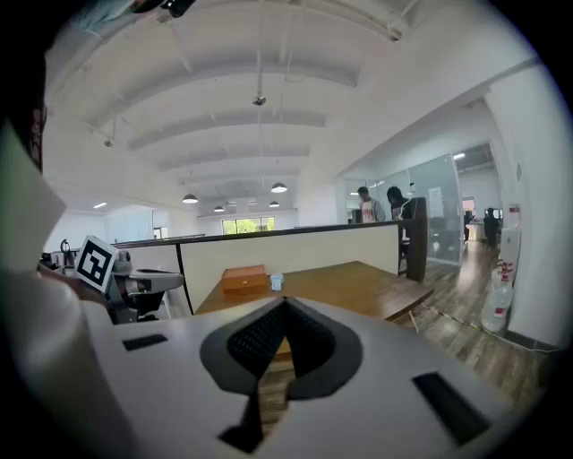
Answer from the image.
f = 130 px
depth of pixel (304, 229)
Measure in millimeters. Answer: It's about 903 millimeters away.
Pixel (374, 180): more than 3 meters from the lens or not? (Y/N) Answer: Y.
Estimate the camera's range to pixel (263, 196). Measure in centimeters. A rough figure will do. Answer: Its depth is about 564 centimeters.
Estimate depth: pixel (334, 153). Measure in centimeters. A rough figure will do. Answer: Roughly 290 centimeters.
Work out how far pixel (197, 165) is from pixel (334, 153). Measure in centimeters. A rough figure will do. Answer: Just about 431 centimeters.
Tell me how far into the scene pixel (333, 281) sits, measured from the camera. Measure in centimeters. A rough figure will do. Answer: Looks like 67 centimeters.
